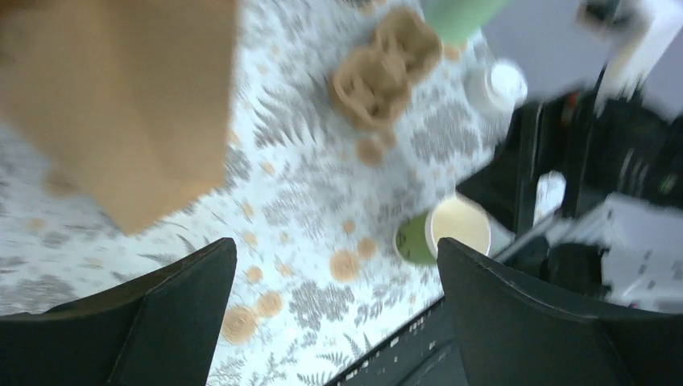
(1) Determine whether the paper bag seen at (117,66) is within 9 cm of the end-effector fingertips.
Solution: nope
